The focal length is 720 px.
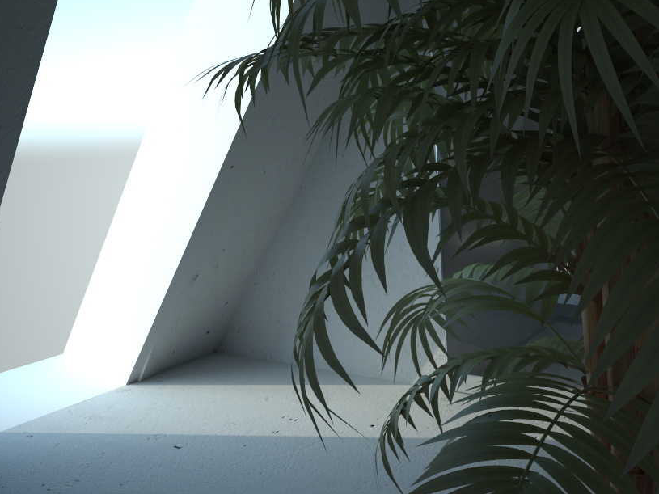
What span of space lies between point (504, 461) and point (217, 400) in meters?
0.95

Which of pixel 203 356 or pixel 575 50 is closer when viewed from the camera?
pixel 575 50

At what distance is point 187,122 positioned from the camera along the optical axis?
2.13 m

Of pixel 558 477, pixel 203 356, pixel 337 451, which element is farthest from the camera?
pixel 203 356

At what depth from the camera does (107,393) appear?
243 cm

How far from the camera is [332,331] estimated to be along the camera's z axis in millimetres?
2489

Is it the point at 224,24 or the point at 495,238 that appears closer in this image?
the point at 495,238

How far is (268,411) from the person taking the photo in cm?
217

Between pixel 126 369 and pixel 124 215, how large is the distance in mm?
544

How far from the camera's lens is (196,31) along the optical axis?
2053 millimetres

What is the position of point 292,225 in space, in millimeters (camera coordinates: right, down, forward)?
(-131, -74, 2524)

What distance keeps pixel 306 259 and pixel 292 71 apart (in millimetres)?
730

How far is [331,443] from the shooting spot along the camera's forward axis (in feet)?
6.27

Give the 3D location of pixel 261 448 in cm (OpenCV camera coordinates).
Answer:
(-18, 53, 191)

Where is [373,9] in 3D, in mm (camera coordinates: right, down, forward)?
(130, -707, 2111)

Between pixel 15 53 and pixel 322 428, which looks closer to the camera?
pixel 15 53

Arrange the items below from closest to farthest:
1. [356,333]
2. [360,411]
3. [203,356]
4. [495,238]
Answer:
[356,333]
[495,238]
[360,411]
[203,356]

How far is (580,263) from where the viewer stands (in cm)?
52

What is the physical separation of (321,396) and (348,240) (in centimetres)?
14

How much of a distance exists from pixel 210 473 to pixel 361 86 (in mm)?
1269

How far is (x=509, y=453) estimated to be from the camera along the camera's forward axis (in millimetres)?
588

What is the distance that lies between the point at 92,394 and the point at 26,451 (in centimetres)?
44

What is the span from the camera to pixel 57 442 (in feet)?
6.67
